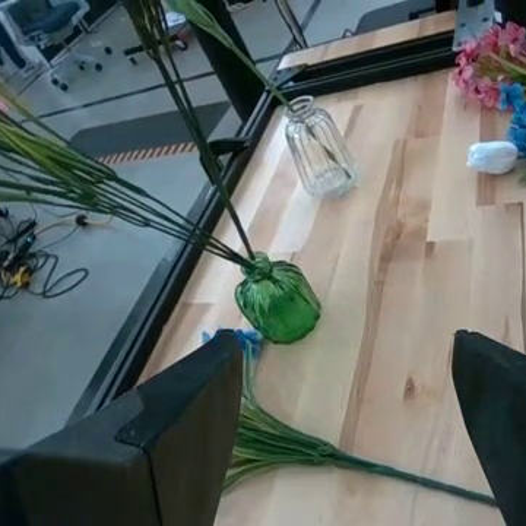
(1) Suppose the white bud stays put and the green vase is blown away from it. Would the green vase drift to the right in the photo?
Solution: no
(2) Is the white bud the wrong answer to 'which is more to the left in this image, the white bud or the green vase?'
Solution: yes
